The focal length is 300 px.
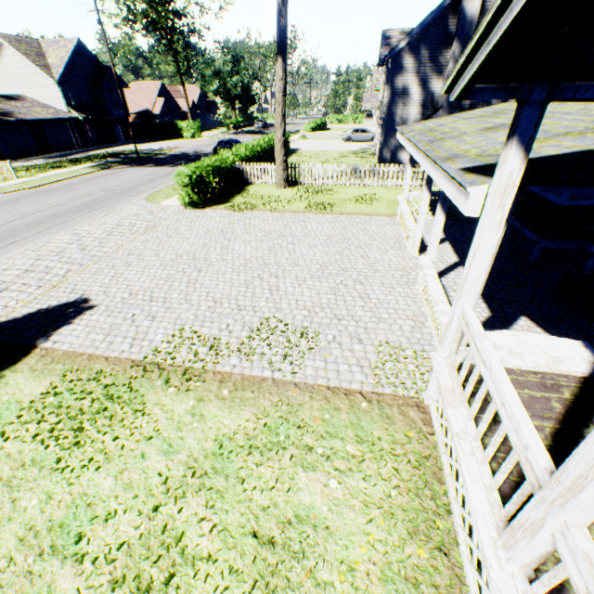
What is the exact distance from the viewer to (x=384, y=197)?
16172mm

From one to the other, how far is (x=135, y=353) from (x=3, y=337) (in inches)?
133

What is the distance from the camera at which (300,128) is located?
60.2m

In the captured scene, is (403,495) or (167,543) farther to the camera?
(403,495)

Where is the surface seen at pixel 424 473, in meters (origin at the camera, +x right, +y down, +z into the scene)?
(1.77, 2.46, 4.13)

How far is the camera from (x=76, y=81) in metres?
35.9

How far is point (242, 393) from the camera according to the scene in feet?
17.6

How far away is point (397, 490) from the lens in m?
3.99

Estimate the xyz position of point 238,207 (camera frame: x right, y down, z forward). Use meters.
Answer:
(-2.90, -4.47, 14.84)

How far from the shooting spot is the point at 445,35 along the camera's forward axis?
1847 centimetres

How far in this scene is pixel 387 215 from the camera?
13555 mm

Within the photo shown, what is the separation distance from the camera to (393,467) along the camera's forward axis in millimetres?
4172

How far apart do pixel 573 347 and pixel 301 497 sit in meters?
4.71

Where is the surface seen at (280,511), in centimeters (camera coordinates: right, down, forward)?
(-21, 276, 381)

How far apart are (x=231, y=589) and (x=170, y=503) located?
4.19ft

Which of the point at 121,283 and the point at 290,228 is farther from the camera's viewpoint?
the point at 290,228

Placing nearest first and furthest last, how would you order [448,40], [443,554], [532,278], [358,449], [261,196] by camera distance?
[443,554] → [358,449] → [532,278] → [261,196] → [448,40]

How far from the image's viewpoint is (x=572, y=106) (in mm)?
7184

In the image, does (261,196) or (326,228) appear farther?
(261,196)

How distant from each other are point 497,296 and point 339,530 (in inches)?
275

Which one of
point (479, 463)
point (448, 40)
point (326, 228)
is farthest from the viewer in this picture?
point (448, 40)

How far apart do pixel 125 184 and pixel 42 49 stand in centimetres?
3243

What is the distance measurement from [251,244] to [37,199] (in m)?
15.0
